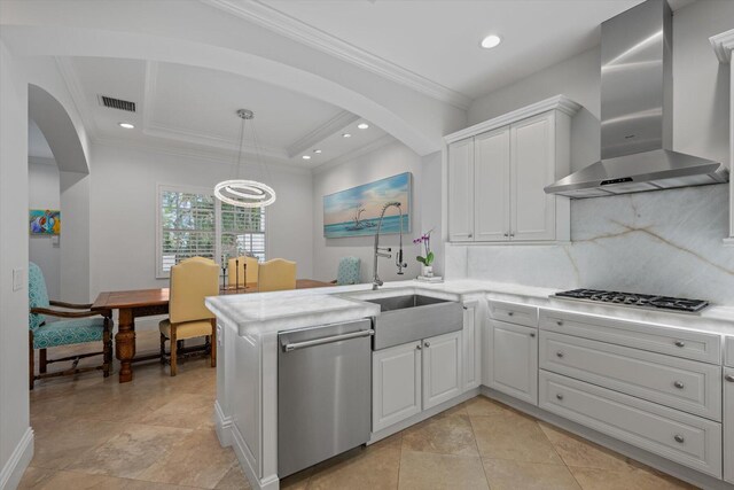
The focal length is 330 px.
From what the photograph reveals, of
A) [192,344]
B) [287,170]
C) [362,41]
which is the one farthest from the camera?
[287,170]

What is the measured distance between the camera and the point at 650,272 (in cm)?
228

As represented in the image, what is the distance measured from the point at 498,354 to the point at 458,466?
3.24 ft

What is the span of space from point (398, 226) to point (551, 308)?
96.7 inches

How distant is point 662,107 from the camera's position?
80.8 inches

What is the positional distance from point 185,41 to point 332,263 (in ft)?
14.3

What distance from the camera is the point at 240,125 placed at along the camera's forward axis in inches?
177

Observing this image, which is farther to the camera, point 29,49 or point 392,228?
point 392,228

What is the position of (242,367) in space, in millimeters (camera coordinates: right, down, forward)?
(-669, 660, 1769)

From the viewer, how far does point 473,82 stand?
3146mm

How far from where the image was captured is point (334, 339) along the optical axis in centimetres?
176

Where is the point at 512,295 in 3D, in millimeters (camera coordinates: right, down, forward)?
(1126, 392, 2551)

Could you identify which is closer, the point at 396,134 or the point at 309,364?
the point at 309,364

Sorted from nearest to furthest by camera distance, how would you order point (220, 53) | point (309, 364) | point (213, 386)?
point (309, 364), point (220, 53), point (213, 386)

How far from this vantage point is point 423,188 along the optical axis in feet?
11.6

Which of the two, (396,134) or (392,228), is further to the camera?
(392,228)

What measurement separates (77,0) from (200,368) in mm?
3088

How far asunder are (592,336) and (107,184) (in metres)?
5.94

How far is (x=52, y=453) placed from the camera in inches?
79.0

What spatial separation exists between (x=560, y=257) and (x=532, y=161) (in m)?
0.85

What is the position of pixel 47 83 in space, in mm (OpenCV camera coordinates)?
(-2418, -1224, 2488)

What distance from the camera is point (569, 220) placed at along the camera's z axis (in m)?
2.69

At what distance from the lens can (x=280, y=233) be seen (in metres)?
6.23
